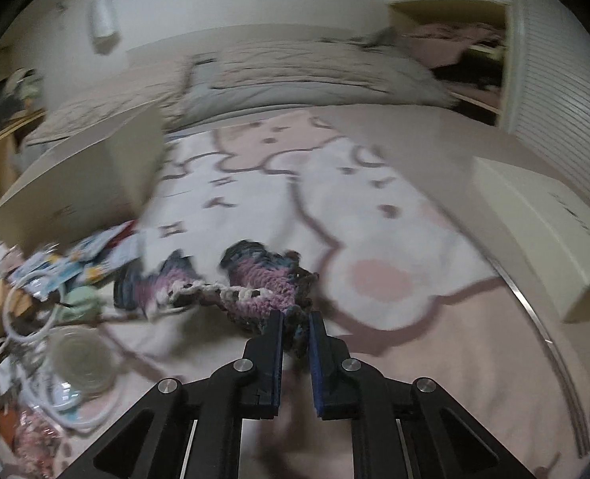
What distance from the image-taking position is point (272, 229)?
230 millimetres

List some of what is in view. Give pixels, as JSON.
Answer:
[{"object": "clear round lid", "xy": [81, 360]}]

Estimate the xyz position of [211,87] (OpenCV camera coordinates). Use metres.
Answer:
(-0.299, -0.550, 0.724)

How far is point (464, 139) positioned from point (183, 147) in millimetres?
682

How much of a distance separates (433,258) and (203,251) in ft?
0.667

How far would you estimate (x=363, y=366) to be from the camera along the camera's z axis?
2.88 inches

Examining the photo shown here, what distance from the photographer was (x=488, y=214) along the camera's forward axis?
0.832ft

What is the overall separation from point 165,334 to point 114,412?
0.073 meters

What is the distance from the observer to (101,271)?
0.181 m

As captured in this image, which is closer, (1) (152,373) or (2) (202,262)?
(1) (152,373)

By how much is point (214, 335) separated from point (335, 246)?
0.120 metres

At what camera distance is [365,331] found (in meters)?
0.142

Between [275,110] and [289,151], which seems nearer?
[289,151]

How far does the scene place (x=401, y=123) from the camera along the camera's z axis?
57.9 cm

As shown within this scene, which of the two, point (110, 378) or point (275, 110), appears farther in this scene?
point (275, 110)

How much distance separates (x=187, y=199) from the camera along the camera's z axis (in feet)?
0.974

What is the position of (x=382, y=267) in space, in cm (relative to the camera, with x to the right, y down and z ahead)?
(6.9, 2.1, 18.4)

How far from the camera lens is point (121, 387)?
111mm
